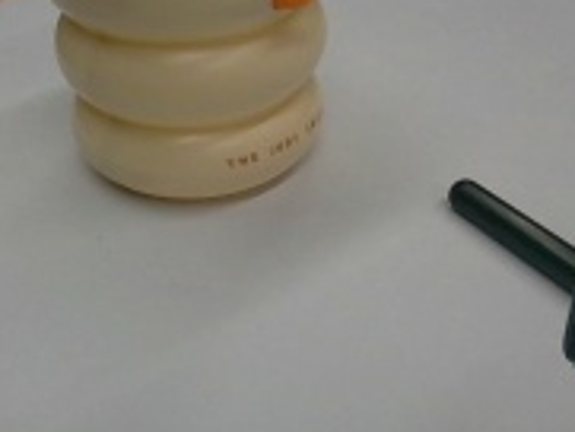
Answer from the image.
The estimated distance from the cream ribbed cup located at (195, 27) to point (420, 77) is 6.3 in.
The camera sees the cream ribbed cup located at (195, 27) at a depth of 8.7 in.
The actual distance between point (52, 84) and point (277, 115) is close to 5.9 in.
